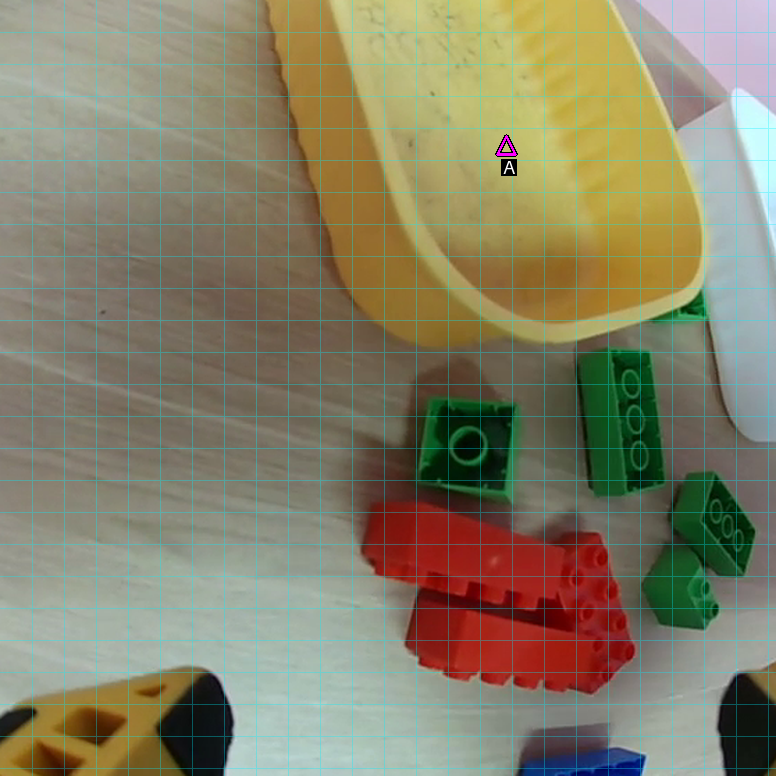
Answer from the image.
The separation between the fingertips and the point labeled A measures 24 cm.
